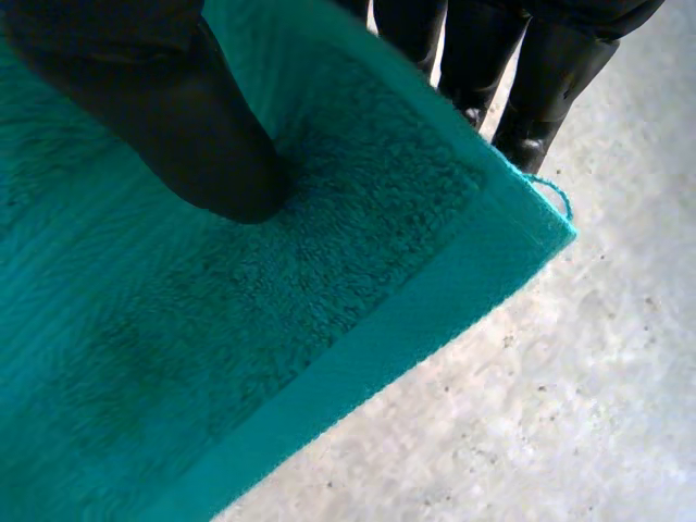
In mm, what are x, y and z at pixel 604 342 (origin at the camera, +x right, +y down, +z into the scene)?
(426, 139, 697)

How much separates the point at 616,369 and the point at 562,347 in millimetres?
111

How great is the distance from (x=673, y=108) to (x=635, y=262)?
1.054 ft

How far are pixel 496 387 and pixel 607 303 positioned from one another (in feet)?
0.828

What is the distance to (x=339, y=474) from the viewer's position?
56.4 centimetres

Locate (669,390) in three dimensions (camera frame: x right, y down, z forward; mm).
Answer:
(554, 227, 722)

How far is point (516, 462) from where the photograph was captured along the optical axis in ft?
2.064

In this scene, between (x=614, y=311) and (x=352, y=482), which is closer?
(x=352, y=482)

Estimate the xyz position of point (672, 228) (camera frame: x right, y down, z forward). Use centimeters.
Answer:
(59.3, -5.2, 76.6)

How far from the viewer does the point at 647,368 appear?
28.13 inches

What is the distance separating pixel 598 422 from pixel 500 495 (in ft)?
0.673

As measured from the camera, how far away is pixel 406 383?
1.968 feet

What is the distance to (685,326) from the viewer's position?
0.747 metres

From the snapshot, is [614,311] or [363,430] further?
[614,311]

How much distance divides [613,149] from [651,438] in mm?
495

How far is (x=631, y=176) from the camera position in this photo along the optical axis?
0.754 metres

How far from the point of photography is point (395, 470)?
580 millimetres

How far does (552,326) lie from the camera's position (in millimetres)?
674

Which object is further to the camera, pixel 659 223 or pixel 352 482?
pixel 659 223

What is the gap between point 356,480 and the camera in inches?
22.37

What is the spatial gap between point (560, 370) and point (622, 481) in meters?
0.208
